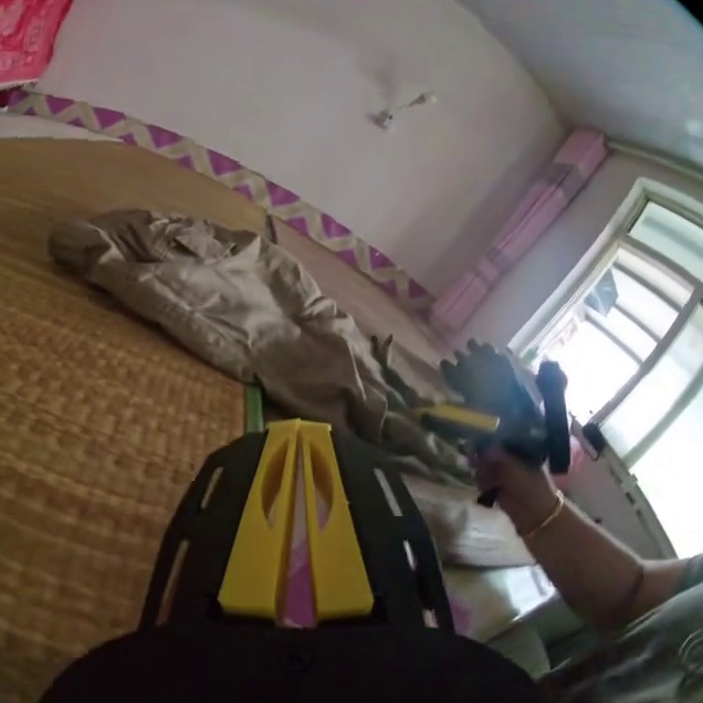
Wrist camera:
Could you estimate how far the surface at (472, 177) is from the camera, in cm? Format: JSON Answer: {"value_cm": 227.3}
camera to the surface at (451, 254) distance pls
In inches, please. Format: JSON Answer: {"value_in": 103.0}
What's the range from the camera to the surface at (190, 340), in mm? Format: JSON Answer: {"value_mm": 302}
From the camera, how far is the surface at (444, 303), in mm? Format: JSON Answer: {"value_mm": 2471}
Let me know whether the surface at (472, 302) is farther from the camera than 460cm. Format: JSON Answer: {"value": false}
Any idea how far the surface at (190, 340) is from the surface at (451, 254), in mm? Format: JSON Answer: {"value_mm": 2666}
